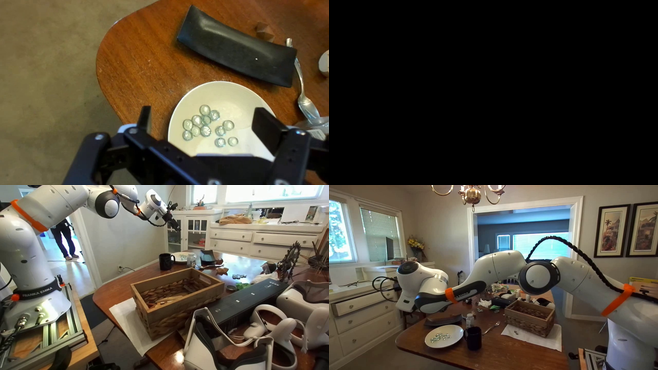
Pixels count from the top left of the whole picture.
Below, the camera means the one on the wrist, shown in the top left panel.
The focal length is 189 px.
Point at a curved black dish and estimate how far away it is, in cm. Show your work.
Location: (236, 49)
Opposite edges: (182, 24), (293, 71)
Span in pixels = √((293 − 182)² + (71 − 24)²) = 121 px
Real span ≈ 25.7 cm
Depth = focal length × real span / span in pixels = 189 × 25.7 / 121 = 40.1 cm
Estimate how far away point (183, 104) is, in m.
0.36
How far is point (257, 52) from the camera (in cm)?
41.5
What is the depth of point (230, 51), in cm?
40.7
